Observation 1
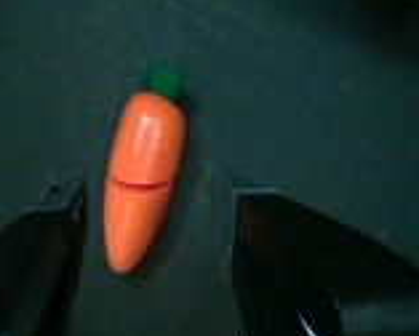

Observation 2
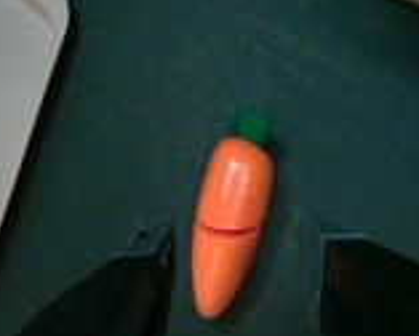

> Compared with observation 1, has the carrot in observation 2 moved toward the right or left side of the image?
right
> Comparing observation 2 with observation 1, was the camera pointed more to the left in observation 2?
yes
